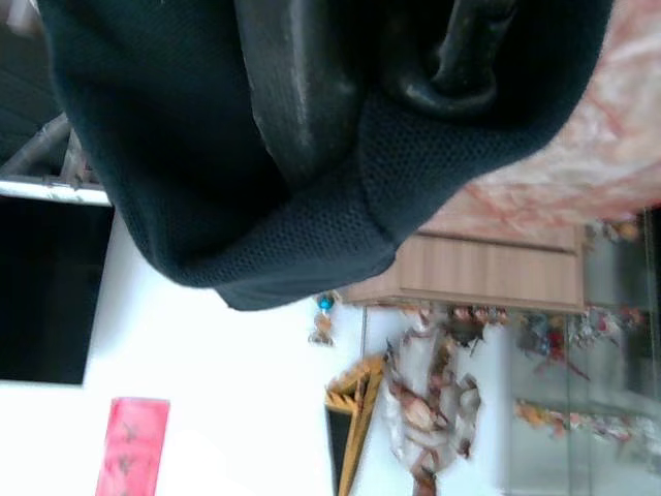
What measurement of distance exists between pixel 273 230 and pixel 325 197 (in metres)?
0.010

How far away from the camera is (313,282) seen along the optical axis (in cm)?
8.0

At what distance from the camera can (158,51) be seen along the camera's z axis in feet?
0.257

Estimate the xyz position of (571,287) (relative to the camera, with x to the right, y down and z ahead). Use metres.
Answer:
(0.685, 0.093, 1.166)

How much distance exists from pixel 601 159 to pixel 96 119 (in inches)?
21.97

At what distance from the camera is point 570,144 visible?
0.455 metres

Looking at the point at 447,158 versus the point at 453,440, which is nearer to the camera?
the point at 447,158

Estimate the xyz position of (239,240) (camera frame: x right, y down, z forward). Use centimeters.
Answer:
(-1.6, -0.3, 7.2)

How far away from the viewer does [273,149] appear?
0.228ft

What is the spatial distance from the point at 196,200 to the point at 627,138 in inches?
19.67

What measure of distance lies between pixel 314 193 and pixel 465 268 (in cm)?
110.2

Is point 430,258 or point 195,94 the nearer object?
point 195,94

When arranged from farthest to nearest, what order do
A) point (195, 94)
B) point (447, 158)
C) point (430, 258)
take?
point (430, 258) → point (195, 94) → point (447, 158)

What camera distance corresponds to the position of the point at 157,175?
0.080m

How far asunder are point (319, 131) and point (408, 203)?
1.7cm

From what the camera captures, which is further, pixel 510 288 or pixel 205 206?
pixel 510 288

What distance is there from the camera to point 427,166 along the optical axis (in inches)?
2.40

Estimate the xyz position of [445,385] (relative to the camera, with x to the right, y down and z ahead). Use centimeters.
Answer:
(38.0, 43.3, 136.2)

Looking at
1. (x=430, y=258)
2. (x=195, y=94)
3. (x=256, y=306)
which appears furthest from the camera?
(x=430, y=258)

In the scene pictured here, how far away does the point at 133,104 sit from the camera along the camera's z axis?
83 millimetres

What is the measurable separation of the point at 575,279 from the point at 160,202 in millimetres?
1322

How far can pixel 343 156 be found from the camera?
2.52 inches

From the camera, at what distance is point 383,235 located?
63 mm
